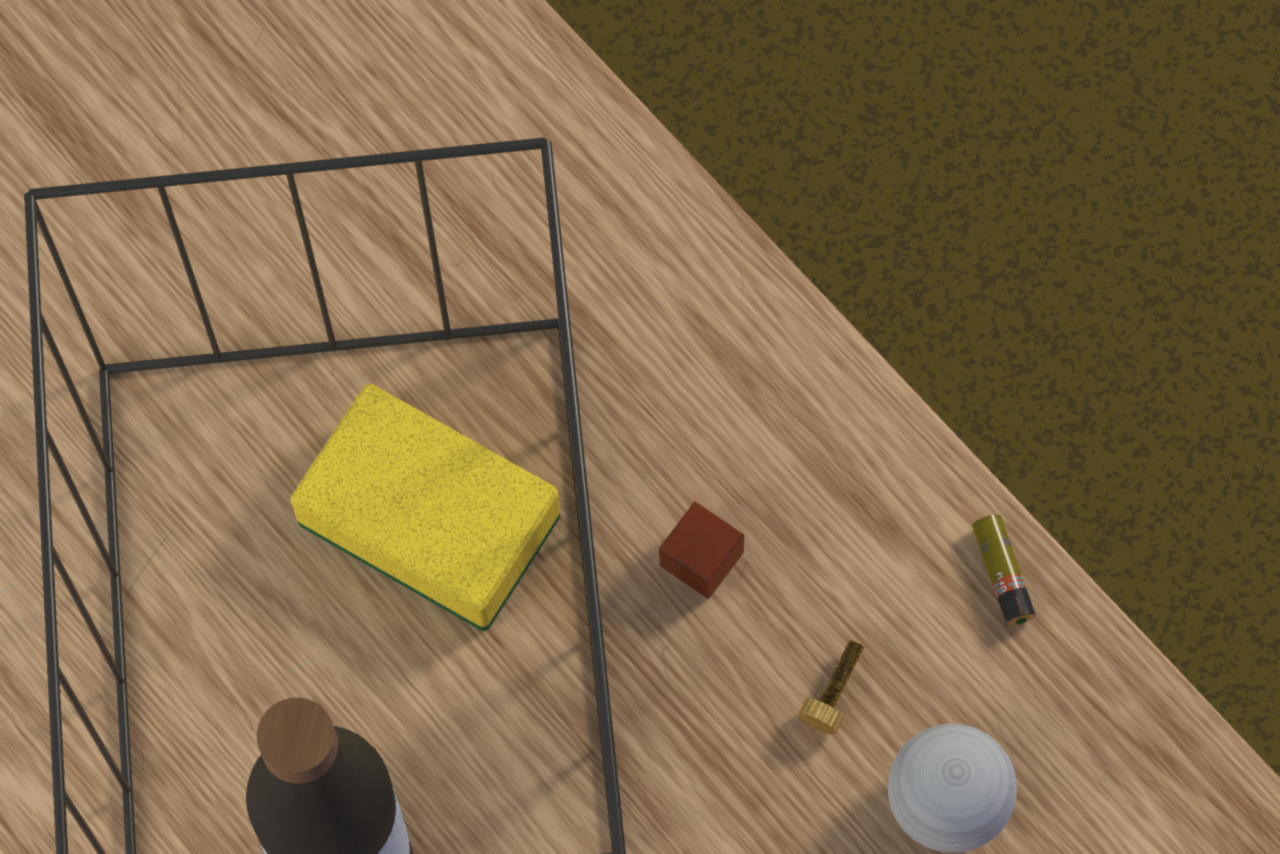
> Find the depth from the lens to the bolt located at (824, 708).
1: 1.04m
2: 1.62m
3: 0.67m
2: 1.62m
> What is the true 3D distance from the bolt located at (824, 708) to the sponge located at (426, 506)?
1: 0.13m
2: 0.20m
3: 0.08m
2: 0.20m
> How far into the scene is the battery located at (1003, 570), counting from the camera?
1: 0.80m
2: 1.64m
2: 1.64m
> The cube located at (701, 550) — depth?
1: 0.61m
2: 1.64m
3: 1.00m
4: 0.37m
2: 1.64m
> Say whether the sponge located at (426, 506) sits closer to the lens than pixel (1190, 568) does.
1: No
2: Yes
2: Yes
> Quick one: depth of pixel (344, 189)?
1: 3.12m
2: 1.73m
2: 1.73m
